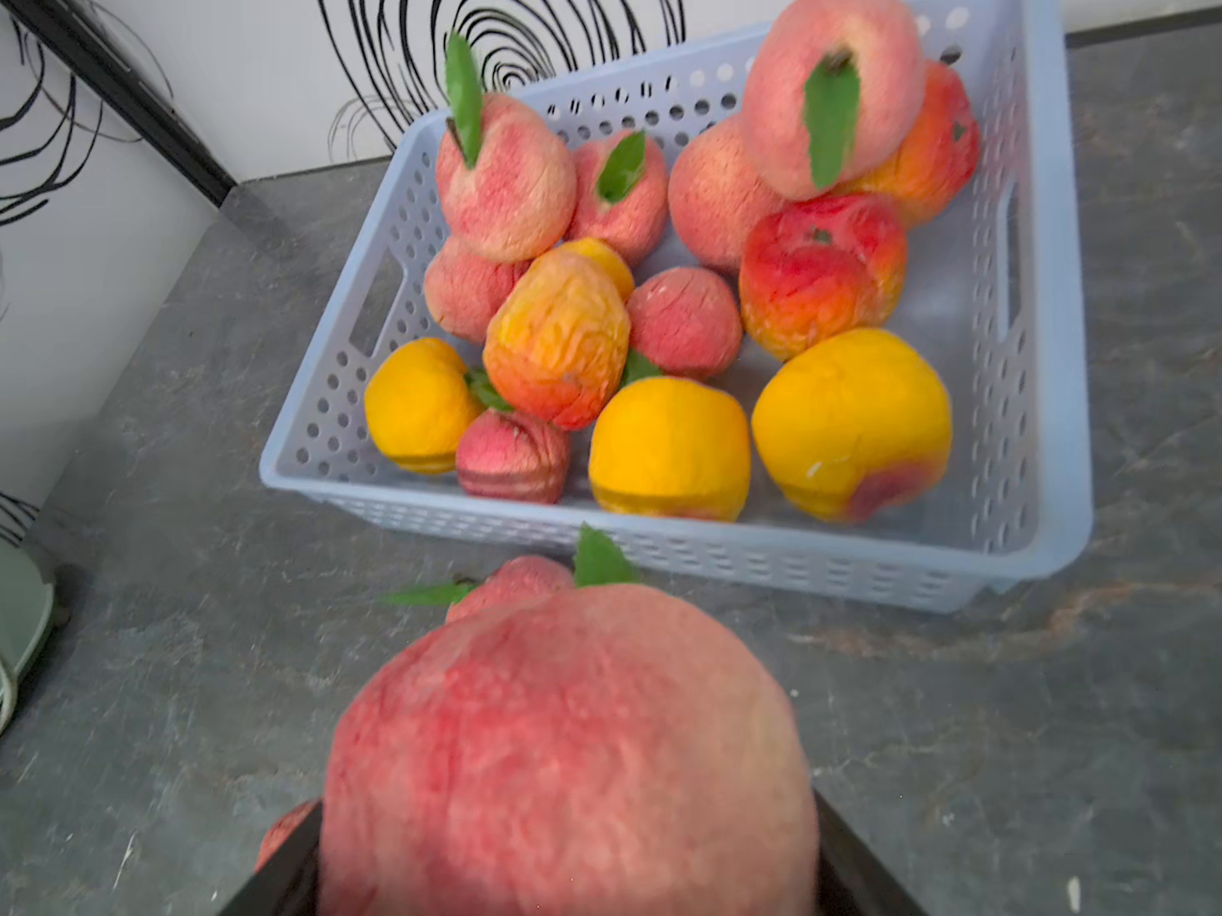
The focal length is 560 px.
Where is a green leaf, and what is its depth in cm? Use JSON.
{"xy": [833, 81], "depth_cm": 20.3}
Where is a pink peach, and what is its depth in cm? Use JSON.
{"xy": [683, 306], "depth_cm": 25.7}
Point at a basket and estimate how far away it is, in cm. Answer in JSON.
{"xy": [989, 313], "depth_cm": 22.6}
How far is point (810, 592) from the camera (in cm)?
24.7
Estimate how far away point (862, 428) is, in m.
0.201
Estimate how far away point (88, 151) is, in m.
0.590
